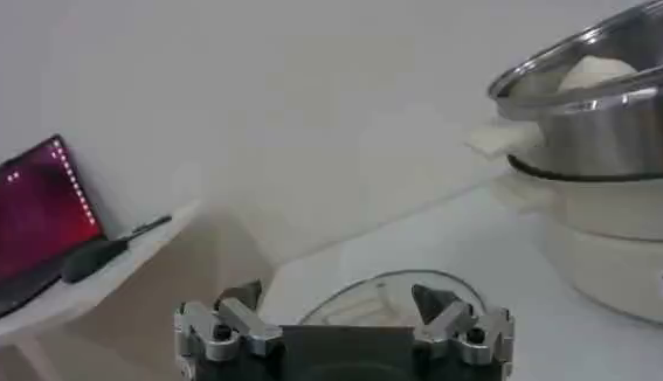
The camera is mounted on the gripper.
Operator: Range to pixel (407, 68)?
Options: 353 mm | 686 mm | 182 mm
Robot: 686 mm
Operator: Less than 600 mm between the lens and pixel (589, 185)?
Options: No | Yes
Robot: Yes
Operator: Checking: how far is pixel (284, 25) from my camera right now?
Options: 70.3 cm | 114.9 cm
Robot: 70.3 cm
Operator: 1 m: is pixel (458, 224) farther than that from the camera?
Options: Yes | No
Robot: No
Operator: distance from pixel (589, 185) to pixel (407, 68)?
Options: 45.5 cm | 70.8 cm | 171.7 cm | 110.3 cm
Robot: 45.5 cm
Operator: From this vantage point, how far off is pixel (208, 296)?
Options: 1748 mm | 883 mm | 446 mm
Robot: 883 mm
